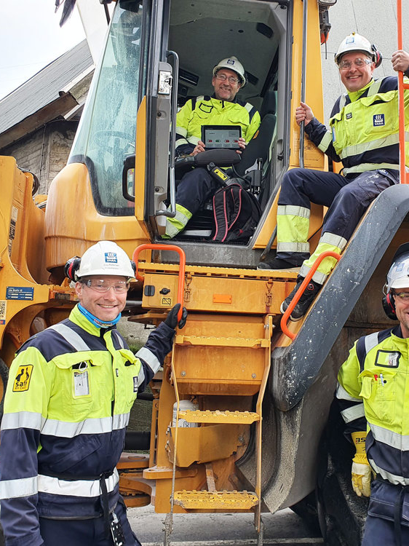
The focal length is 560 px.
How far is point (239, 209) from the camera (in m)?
3.264
